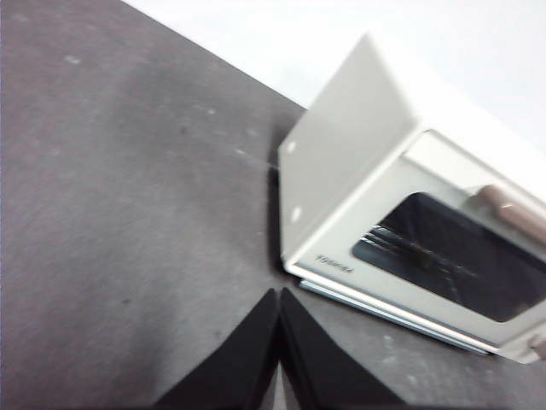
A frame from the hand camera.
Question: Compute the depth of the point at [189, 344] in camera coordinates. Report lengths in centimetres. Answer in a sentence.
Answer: Relative to the camera, the point at [189, 344] sits at a depth of 29 centimetres.

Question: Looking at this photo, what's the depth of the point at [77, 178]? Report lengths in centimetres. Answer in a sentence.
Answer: The point at [77, 178] sits 33 centimetres from the camera.

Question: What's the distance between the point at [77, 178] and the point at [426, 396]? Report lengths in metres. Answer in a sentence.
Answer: The straight-line distance between the point at [77, 178] and the point at [426, 396] is 0.39 metres.

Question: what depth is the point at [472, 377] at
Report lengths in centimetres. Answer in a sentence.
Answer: The camera is separated from the point at [472, 377] by 46 centimetres.

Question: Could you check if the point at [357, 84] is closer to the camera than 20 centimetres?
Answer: no

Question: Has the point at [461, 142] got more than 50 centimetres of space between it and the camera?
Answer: no

